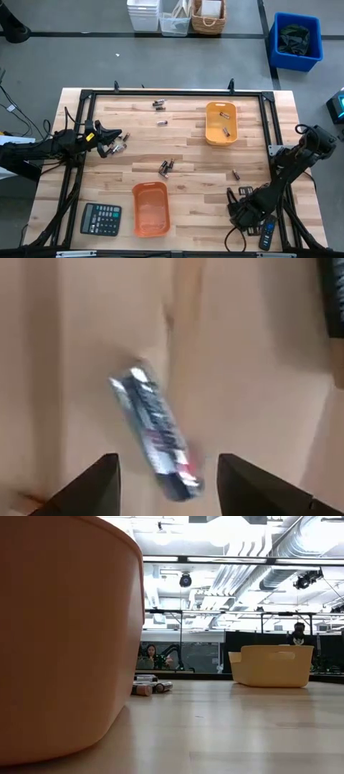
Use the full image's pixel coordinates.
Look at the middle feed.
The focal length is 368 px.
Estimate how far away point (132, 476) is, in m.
0.14
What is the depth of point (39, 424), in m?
0.14
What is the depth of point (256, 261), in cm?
10.3
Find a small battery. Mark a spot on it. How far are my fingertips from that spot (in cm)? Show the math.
Where the fingertips would meet: at (175, 467), depth ≈ 10.9 cm
Small battery: at (156, 435), depth ≈ 12.4 cm
Forward = object depth - fingertip depth = 12.4 - 10.9 = 1.5 cm
Right of the fingertips ≈ -0.5 cm
Down from the fingertips ≈ -0.8 cm
Straight-line distance = sqrt(forward^2 + right^2 + down^2) = sqrt(1.5^2 + (-0.5)^2 + (-0.8)^2) = 1.8 cm
